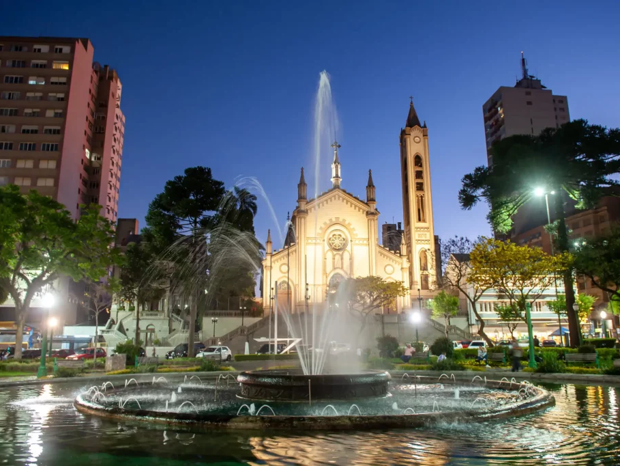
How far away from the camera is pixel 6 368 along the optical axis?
25.3m

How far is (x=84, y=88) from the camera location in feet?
252

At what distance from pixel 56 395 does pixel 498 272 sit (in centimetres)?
2594

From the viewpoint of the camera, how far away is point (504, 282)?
32643 mm

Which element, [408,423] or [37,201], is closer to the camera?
[408,423]

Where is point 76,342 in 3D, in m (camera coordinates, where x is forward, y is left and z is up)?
(55.77, 26.48, -12.41)

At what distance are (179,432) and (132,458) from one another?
6.44 ft

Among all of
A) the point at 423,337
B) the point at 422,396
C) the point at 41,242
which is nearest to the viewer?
the point at 422,396

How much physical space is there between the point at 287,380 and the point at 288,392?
295 mm

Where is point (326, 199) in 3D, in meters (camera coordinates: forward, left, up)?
(66.09, -2.24, 4.48)

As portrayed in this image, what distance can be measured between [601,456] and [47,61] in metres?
83.0

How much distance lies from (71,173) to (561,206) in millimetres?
65263

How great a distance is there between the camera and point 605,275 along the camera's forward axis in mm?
31639

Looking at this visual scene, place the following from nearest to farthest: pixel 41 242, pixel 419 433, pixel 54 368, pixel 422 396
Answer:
1. pixel 419 433
2. pixel 422 396
3. pixel 54 368
4. pixel 41 242

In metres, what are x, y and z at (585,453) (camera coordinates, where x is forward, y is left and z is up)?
(6.95, -3.98, -3.17)

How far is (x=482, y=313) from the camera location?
69.1m

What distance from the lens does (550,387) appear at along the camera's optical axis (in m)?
17.0

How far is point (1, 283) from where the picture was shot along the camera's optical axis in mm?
29414

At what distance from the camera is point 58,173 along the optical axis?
68.2 meters

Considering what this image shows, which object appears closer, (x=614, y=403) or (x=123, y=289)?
(x=614, y=403)

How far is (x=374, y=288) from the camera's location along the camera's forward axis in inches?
2029

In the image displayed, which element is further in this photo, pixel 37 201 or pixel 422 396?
pixel 37 201

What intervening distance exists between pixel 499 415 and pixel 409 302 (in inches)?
2177
